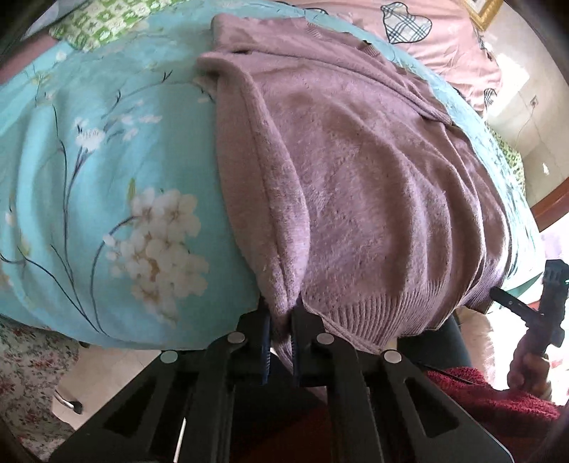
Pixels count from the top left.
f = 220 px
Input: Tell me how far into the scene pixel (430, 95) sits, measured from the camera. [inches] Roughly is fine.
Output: 13 in.
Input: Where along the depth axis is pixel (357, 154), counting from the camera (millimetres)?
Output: 164 mm.
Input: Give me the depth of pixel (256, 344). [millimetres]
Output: 76 mm.
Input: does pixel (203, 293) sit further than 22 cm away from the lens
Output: No.
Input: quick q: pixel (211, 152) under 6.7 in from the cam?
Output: Yes.
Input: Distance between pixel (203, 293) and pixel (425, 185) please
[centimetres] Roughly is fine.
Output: 21 cm.
